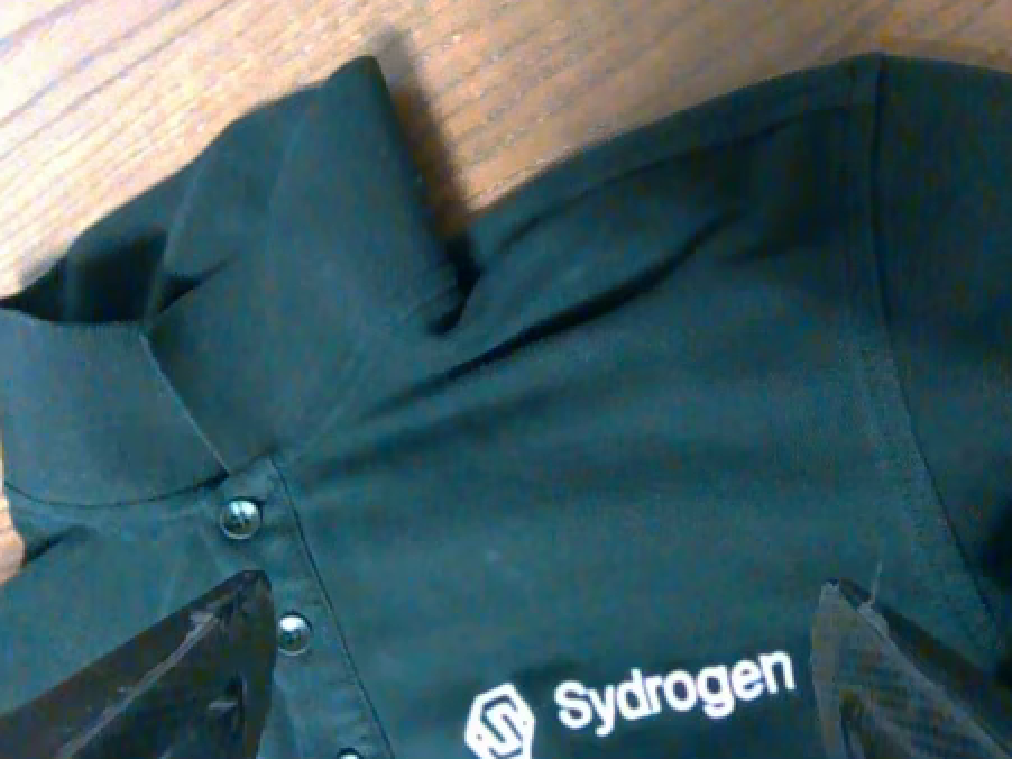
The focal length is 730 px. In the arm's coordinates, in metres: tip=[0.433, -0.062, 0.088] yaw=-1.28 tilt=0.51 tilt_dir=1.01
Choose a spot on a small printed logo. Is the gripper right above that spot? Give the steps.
Small printed logo: at (499, 717)
Spot straight below the gripper: (676, 489)
Gap right in the picture ≈ -0.049 m
Gap up in the picture ≈ -0.069 m
Picture right, in the arm's axes = (cos(yaw), sin(yaw)) = (cos(-1.28), sin(-1.28)) = (0.287, -0.958)
Picture up, in the arm's axes = (-sin(yaw), cos(yaw)) = (0.958, 0.287)
Move = gap right × picture right + gap up × picture up = -0.049 × (0.287, -0.958) + (-0.069) × (0.958, 0.287) = (-0.080, 0.027) m
Goal = tip + move = (0.433, -0.062) + (-0.080, 0.027) = (0.353, -0.035) m
Length of the move = √((-0.080)² + 0.027²) = 0.084 m
Lined up (within 0.02 m)? 0.084 ≥ 0.02, so no
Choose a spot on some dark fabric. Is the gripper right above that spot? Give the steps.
Dark fabric: at (844, 337)
Spot straight below the gripper: (676, 489)
Gap right in the picture ≈ 0.038 m
Gap up in the picture ≈ 0.038 m
Picture right, in the arm's axes = (cos(yaw), sin(yaw)) = (cos(-1.28), sin(-1.28)) = (0.287, -0.958)
Picture up, in the arm's axes = (-sin(yaw), cos(yaw)) = (0.958, 0.287)
Move = gap right × picture right + gap up × picture up = 0.038 × (0.287, -0.958) + 0.038 × (0.958, 0.287) = (0.047, -0.025) m
Goal = tip + move = (0.433, -0.062) + (0.047, -0.025) = (0.480, -0.087) m
Length of the move = √(0.047² + (-0.025)²) = 0.053 m
Lined up (within 0.02 m)? 0.053 ≥ 0.02, so no
